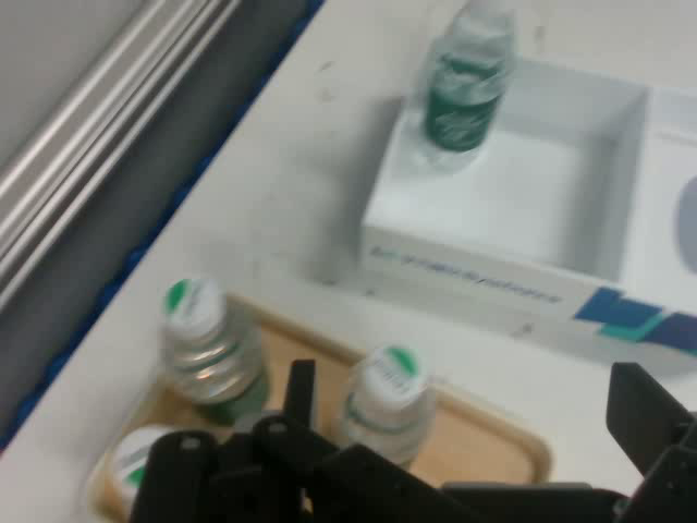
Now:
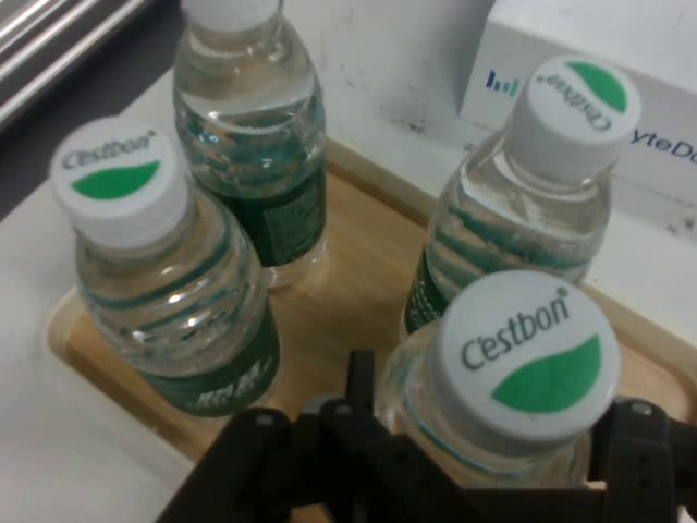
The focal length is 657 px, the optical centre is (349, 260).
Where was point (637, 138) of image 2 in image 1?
[478, 282]
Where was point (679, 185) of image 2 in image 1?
[515, 304]
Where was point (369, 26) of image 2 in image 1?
[284, 204]
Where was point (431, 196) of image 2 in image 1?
[345, 338]
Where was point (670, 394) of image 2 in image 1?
[521, 462]
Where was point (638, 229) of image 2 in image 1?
[492, 339]
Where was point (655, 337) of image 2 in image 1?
[507, 422]
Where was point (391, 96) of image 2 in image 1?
[307, 259]
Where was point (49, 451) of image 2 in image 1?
out of view
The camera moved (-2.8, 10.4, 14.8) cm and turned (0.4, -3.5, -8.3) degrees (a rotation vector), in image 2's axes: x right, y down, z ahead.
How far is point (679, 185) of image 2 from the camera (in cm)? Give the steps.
Same point in image 1: (515, 304)
Lens distortion: small
Without the rotation = (515, 304) rotated by (-0.4, 3.5, 8.3) degrees = (550, 336)
Shift in y = 336 - 185 = 151 px
Pixels from centre = 336 - 260 = 76 px
Depth = (focal length * move down - pixels from centre * move ahead) / shift = (657 * 10.4 - 76 * 14.8) / 151 = (6832.8 - 1124.8) / 151 = 5708 / 151 = 37.8 cm
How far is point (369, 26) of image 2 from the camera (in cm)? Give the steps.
Same point in image 1: (284, 204)
Lens distortion: small
Without the rotation = (284, 204) rotated by (-0.4, 3.5, 8.3) degrees = (333, 203)
Shift in y = 203 - 26 = 177 px
Pixels from centre = 203 - 260 = -57 px
Depth = (focal length * move down - pixels from centre * move ahead) / shift = (657 * 10.4 - (-57) * 14.8) / 177 = (6832.8 - (-843.6)) / 177 = 7676.4 / 177 = 43.4 cm
